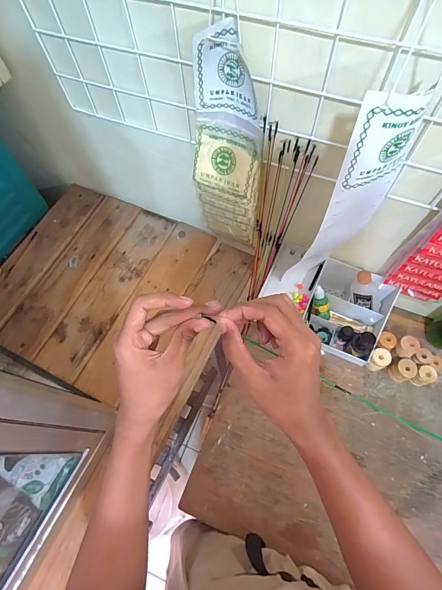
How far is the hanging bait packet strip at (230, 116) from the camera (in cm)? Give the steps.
Edge pixels: (226, 17), (226, 236)
Real size: about 31.7 cm
Size in pixels = 236 - 17 = 219 px
Focal length: about 330 px
Distance from the camera = focal length * real size / size in pixels = 330 * 31.7 / 219 = 47.8 cm
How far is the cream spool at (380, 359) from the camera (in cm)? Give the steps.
Edge pixels: (368, 360), (391, 360)
Real size: about 4.4 cm
Size in pixels = 391 - 368 = 23 px
Distance from the camera = focal length * real size / size in pixels = 330 * 4.4 / 23 = 63.1 cm
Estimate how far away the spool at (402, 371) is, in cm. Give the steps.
Edge pixels: (387, 370), (417, 370)
Real size: about 5.4 cm
Size in pixels = 417 - 387 = 30 px
Distance from the camera = focal length * real size / size in pixels = 330 * 5.4 / 30 = 59.4 cm
